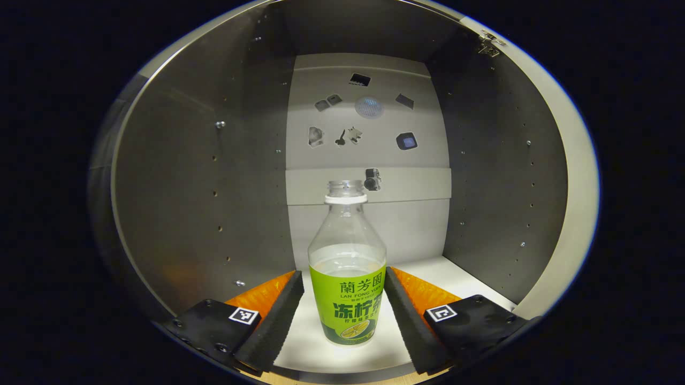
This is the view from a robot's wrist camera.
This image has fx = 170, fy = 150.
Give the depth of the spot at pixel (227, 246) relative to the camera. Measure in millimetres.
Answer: about 132 mm
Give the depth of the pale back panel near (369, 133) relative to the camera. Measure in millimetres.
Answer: about 311 mm
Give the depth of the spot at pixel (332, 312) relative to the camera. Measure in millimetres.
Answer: about 113 mm
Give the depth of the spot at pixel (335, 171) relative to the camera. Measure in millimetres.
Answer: about 303 mm
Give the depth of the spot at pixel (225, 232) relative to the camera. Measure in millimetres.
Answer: about 132 mm
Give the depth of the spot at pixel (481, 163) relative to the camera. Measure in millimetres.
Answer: about 217 mm
